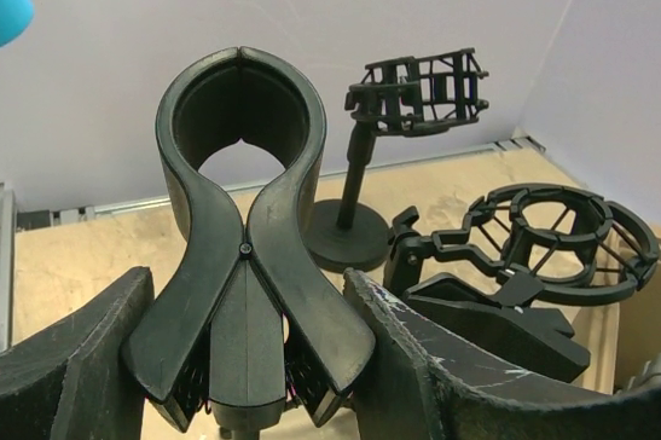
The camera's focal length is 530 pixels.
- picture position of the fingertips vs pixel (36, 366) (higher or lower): higher
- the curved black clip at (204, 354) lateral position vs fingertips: left: 0.3 inches
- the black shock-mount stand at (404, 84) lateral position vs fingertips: right: 4.5 inches
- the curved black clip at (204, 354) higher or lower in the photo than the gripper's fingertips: lower
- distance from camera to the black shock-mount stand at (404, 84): 15.5 inches
